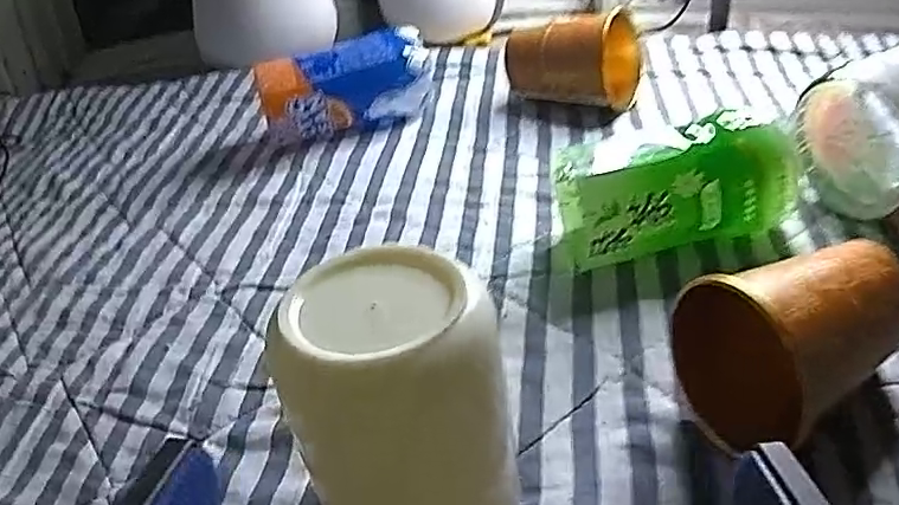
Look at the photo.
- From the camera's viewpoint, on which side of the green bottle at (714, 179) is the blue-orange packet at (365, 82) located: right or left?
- Left.
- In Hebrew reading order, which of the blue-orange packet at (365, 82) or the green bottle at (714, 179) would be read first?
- The green bottle.
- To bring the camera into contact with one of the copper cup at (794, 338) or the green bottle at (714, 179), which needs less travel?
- The copper cup.
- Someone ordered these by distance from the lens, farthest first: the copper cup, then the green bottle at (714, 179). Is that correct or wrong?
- Wrong.
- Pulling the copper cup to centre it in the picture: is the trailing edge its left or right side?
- Right.
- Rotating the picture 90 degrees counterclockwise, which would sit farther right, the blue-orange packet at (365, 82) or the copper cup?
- The copper cup.
